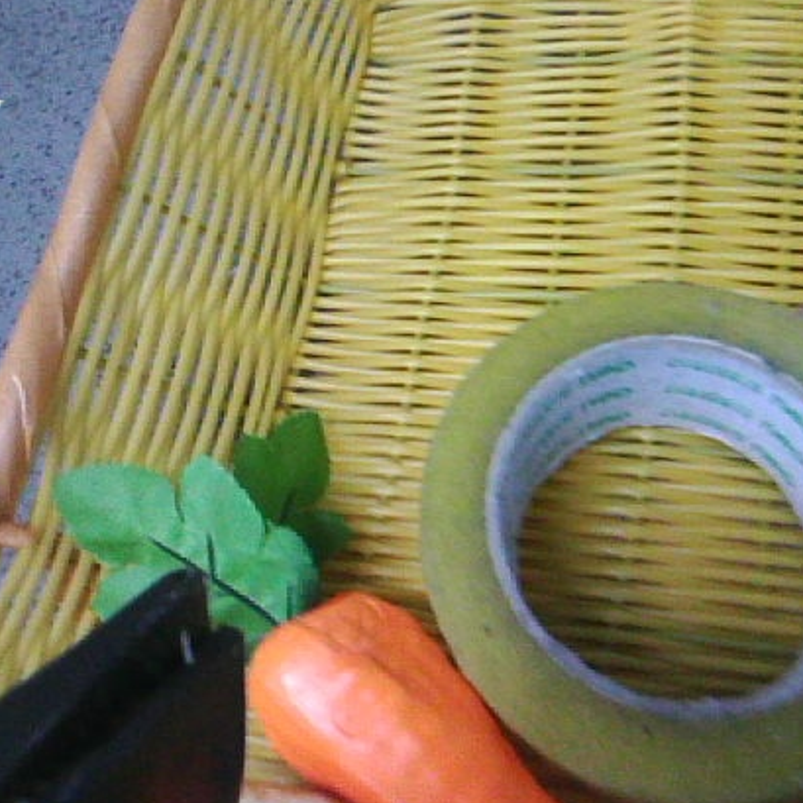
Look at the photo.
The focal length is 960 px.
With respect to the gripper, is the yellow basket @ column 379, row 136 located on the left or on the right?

Left for the yellow basket @ column 379, row 136.

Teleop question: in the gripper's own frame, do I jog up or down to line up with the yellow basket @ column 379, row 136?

Move up.

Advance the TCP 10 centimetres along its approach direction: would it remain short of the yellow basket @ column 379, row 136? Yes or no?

Yes

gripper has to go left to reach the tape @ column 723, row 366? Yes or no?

No

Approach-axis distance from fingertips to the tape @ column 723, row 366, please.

Something like 11.8 centimetres.

